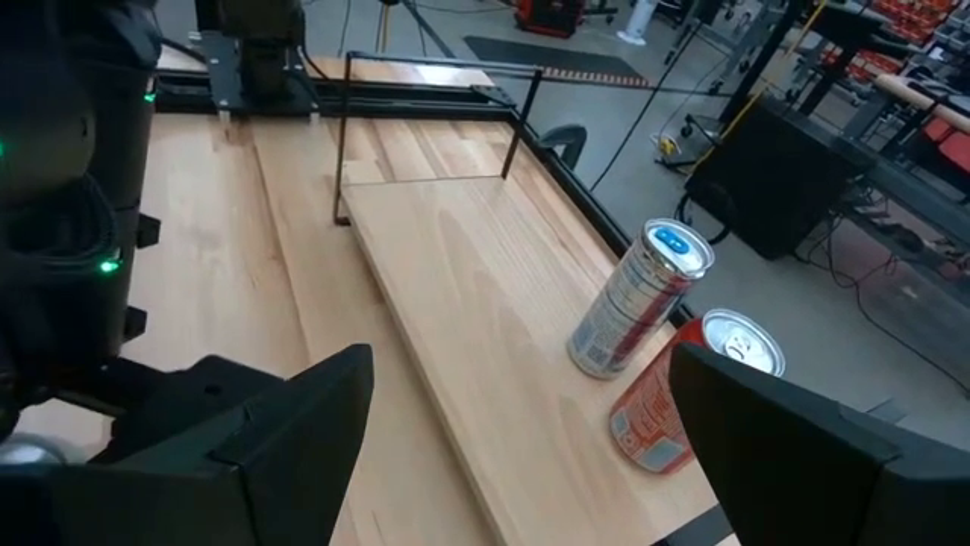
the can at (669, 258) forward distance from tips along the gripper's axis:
0.212 meters
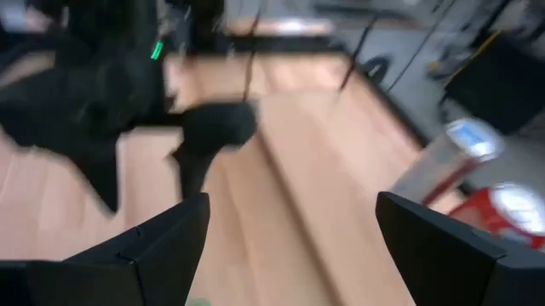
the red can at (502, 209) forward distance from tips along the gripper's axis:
0.114 meters
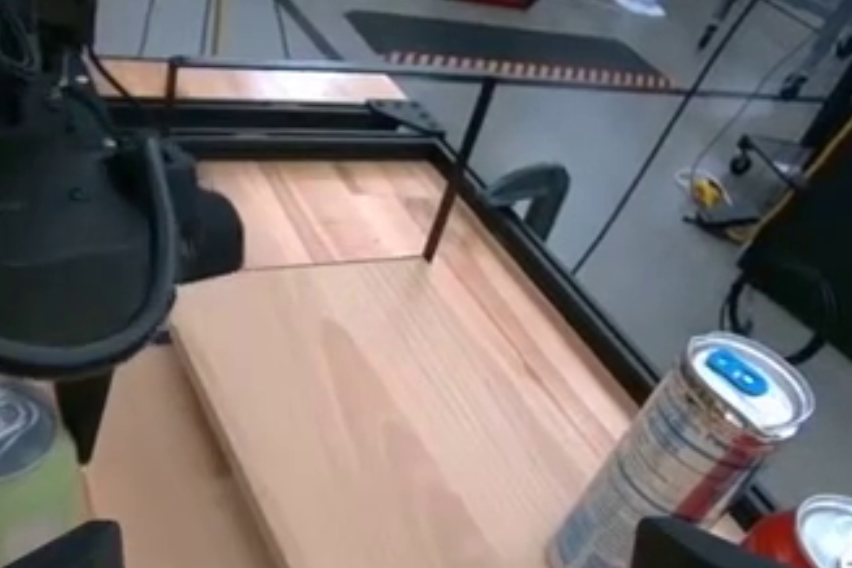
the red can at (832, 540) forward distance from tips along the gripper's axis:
0.161 meters
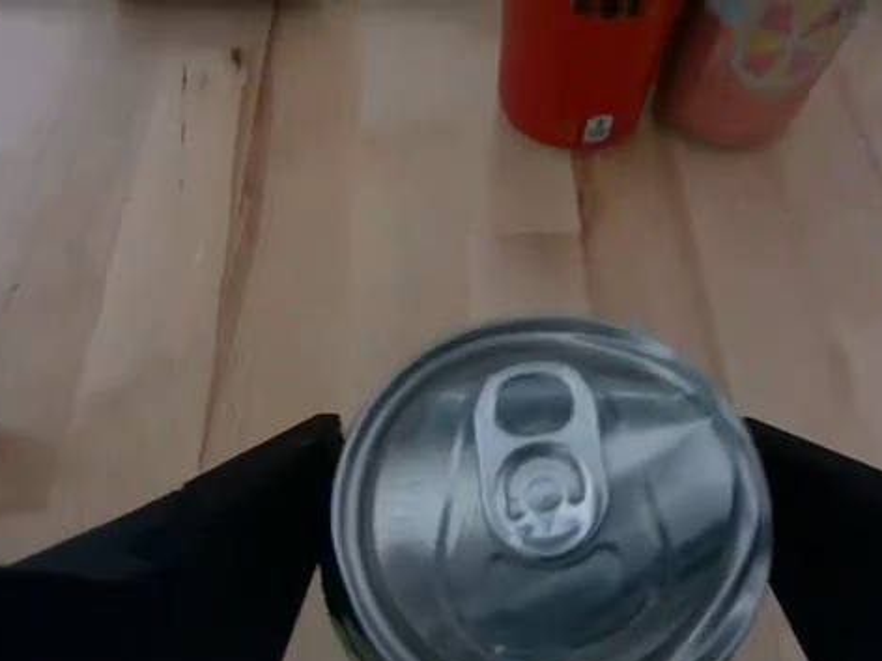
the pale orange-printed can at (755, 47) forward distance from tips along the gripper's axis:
0.144 meters
